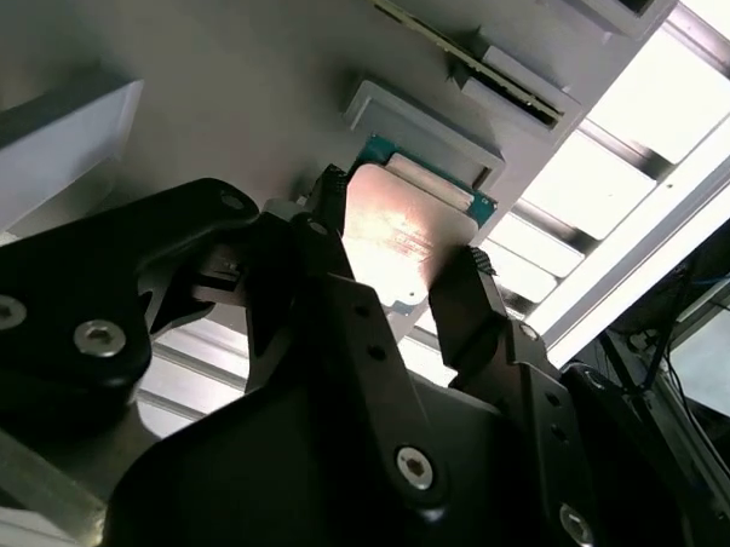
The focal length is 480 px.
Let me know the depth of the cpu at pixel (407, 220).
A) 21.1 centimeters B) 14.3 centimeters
B
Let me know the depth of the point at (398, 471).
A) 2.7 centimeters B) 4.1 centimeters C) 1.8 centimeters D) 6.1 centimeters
D
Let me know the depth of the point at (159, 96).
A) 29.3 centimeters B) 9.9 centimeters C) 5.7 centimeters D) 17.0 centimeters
D
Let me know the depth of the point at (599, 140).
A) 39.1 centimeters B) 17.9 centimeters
B
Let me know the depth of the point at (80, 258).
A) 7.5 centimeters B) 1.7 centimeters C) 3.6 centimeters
A
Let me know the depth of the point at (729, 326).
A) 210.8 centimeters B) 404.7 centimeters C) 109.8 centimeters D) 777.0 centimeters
C
